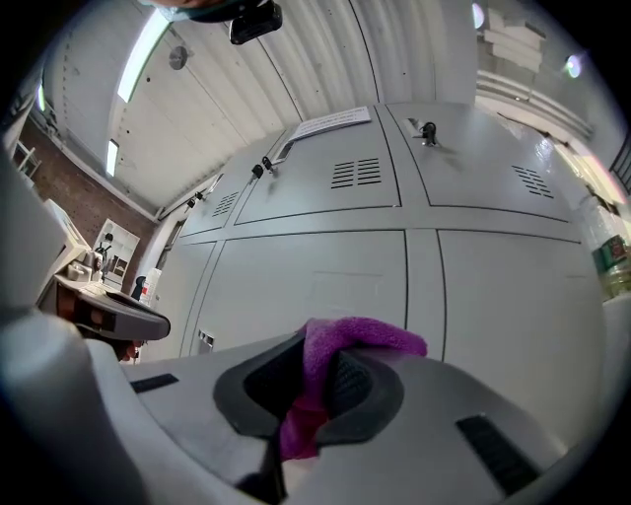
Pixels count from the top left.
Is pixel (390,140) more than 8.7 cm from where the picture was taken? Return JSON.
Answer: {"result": true}
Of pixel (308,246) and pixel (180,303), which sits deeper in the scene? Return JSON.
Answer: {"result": "pixel (180,303)"}
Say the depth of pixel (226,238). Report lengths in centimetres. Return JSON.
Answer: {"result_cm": 23.5}
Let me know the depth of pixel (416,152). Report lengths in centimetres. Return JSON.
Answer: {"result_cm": 16.7}
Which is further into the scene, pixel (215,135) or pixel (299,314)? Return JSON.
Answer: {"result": "pixel (215,135)"}
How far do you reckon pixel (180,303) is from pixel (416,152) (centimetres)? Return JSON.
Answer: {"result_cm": 46.6}
